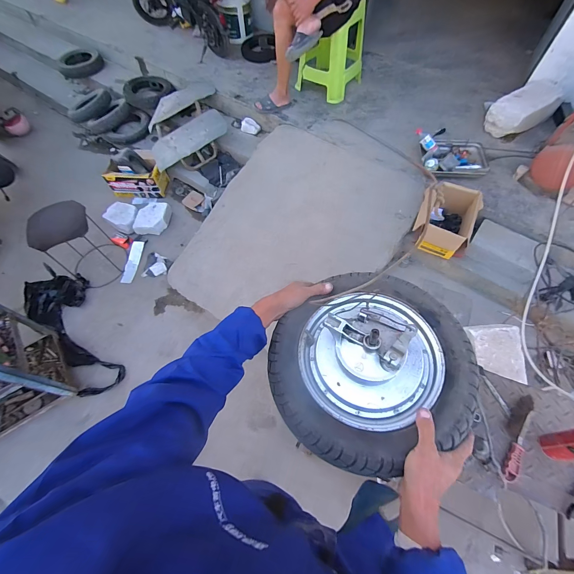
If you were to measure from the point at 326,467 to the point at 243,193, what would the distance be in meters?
1.657

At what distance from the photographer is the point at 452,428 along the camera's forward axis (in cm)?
47.4

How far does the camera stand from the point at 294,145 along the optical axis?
1.976 metres

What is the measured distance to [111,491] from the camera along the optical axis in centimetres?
21.8

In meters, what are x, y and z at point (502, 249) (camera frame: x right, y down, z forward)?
(1.161, -0.199, 1.548)

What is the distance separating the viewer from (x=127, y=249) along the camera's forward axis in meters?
2.102

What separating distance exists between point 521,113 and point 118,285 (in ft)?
9.048

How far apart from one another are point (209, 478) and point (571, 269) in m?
2.066

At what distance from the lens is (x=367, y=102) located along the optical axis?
85.41 inches

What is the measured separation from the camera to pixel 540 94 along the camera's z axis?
1.852m

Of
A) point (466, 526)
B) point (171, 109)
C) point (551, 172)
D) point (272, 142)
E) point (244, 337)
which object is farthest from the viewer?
point (171, 109)

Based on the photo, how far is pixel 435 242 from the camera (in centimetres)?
152.1

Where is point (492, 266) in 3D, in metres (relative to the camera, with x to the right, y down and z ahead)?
(1.120, -0.110, 1.573)

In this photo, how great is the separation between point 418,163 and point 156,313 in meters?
1.863

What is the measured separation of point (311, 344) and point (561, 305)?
1.615 meters

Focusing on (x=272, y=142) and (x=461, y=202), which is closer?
(x=461, y=202)

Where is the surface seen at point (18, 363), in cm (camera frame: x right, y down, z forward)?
(-126.8, 36.1, 135.9)

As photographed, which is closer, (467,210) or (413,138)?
(467,210)

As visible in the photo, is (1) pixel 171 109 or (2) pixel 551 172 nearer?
(2) pixel 551 172

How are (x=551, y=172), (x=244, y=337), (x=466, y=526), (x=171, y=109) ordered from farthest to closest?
(x=171, y=109) → (x=551, y=172) → (x=466, y=526) → (x=244, y=337)

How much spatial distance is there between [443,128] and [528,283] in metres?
1.156

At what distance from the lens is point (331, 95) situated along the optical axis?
2.137 meters

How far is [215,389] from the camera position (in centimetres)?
46.0
